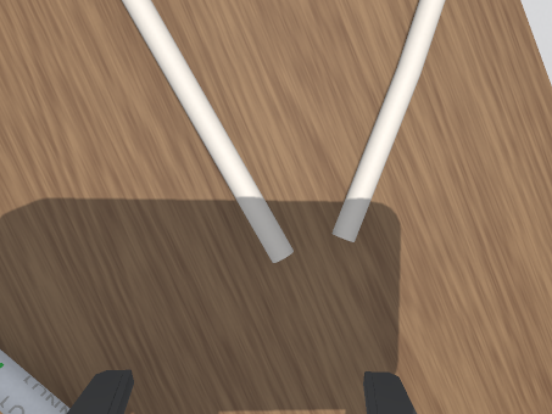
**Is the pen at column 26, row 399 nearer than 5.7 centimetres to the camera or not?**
No

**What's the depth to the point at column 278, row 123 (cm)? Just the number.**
11.8

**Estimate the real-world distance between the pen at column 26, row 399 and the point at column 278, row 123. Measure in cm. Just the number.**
7.8

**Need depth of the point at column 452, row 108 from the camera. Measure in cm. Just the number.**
11.9

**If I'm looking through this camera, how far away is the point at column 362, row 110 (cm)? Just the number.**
11.9

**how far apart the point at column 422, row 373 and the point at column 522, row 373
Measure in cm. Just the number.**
2.4

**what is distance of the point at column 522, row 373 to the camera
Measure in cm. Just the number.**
12.2

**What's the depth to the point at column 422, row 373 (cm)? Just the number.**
12.2

